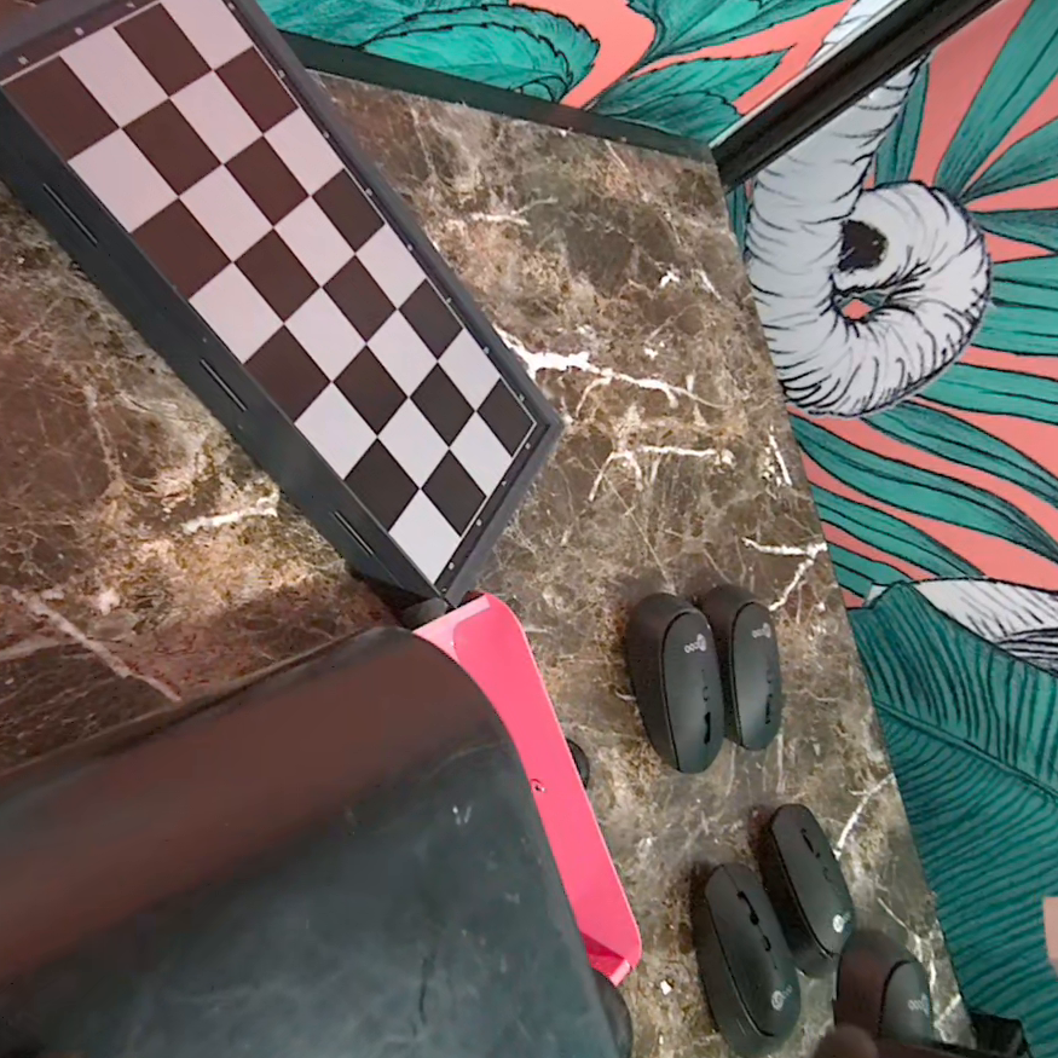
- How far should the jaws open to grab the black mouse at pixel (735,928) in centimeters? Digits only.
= 4.9
